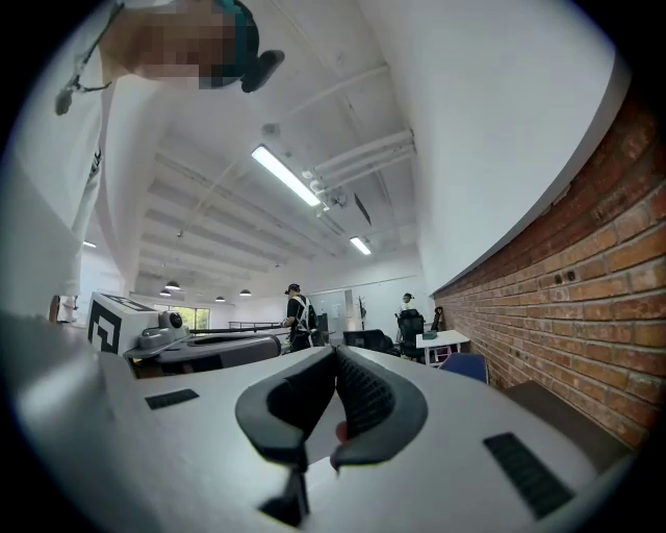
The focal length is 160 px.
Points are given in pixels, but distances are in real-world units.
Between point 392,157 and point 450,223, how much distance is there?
3.578 feet

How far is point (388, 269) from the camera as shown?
534.5cm

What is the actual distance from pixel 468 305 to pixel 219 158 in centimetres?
405.8

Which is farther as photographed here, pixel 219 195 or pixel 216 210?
pixel 216 210

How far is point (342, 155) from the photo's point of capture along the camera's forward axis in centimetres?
161.4

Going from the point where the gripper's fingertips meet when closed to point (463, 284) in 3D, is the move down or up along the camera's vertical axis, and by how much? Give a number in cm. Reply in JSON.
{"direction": "down", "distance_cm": 13.9}

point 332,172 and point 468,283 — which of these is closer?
point 468,283

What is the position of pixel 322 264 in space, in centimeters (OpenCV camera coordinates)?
(-54.4, -13.0, 621.1)

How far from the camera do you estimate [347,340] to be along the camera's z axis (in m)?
1.156

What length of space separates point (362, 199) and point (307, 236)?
7.300 feet

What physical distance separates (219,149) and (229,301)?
5656mm

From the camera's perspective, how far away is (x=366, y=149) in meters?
1.532

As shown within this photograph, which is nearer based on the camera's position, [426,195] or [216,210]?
[426,195]

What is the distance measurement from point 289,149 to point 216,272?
5990 millimetres

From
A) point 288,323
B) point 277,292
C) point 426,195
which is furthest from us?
point 277,292

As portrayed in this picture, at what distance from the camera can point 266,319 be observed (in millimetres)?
5611

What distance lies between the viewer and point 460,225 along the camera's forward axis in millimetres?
994

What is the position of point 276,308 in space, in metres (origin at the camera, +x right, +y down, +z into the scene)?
(-2.253, 1.532, 5.653)

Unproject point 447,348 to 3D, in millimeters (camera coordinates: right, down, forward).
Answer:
(1398, 998, 1594)

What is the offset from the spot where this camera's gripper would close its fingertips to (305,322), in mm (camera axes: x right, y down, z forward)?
(-480, 814, 2322)

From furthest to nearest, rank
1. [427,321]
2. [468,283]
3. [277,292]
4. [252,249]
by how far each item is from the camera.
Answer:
[277,292] > [252,249] > [427,321] > [468,283]

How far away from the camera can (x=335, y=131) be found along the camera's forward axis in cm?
169.4

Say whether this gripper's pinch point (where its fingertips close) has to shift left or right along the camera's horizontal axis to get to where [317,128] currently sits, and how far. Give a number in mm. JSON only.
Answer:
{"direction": "left", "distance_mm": 225}

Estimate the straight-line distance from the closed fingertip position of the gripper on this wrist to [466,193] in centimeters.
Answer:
115.6

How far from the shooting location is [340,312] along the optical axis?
548.6 cm

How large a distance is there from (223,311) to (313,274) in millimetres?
4044

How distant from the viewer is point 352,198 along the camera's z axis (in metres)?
2.520
